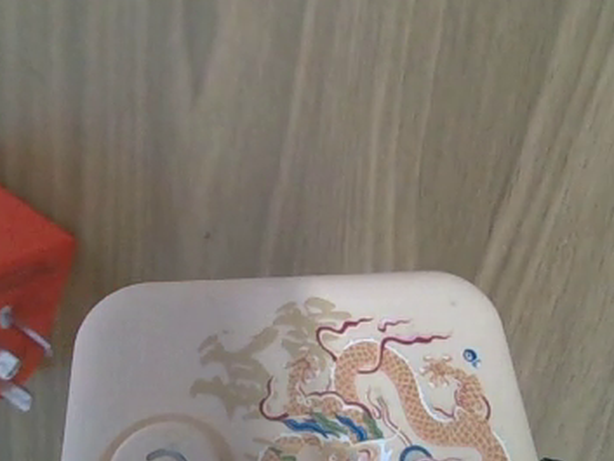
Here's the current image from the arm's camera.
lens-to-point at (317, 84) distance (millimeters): 167
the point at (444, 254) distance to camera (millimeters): 164
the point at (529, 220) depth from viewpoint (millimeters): 155
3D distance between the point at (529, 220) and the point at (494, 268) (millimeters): 14
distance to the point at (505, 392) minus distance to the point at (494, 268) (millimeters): -78
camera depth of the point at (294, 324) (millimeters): 85
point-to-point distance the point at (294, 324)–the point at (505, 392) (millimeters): 27
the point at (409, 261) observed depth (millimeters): 168
